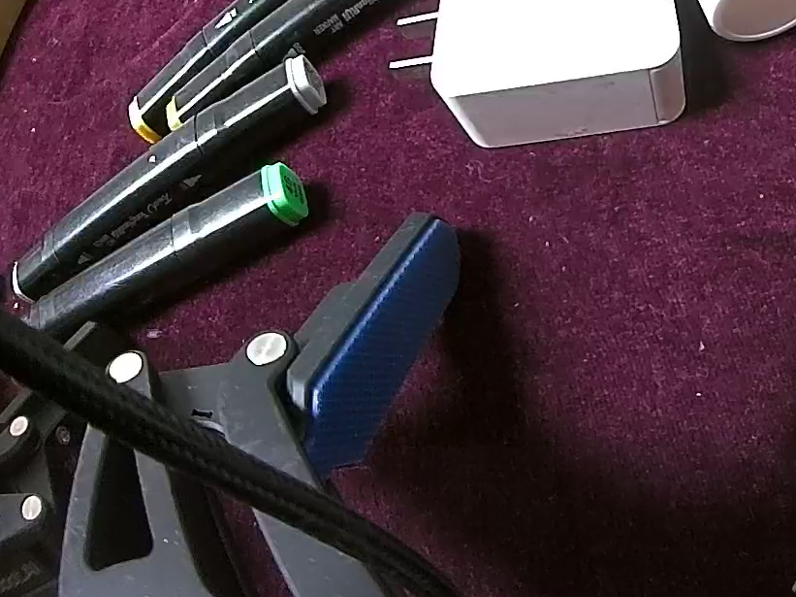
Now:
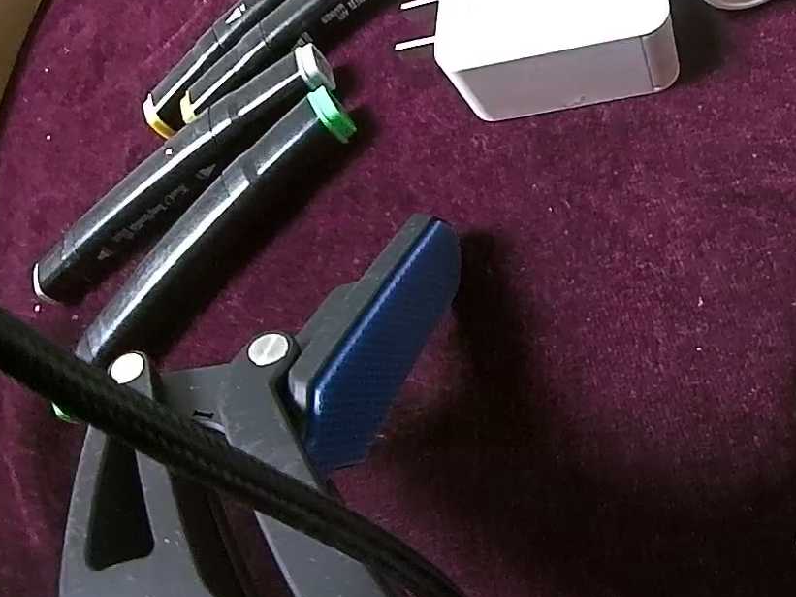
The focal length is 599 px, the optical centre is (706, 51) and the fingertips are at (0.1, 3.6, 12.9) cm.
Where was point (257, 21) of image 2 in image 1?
[248, 28]
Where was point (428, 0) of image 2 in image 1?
[425, 17]
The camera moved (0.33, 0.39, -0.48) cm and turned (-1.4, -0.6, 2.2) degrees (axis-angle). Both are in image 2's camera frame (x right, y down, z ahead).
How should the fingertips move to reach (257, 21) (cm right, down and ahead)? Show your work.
Match in image 1: (248, 28)
Lens distortion: too large to triangulate
Depth ≈ 13.4 cm
Right of the camera ≈ -12.7 cm
Down from the camera ≈ -0.8 cm
From the fingertips = (right, down, depth) - fingertips = (-12.7, -0.8, 13.4) - (0.1, 3.6, 12.9) = (-12.8, -4.4, 0.5) cm
Between the fingers? no
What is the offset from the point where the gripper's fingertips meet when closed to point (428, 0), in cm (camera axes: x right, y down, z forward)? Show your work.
Match in image 1: (425, 17)
Lens distortion: too large to triangulate
Depth ≈ 13.5 cm
Right of the camera ≈ -6.8 cm
Down from the camera ≈ -1.3 cm
From the fingertips = (right, down, depth) - fingertips = (-6.8, -1.3, 13.5) - (0.1, 3.6, 12.9) = (-6.9, -4.9, 0.6) cm
Between the fingers? no
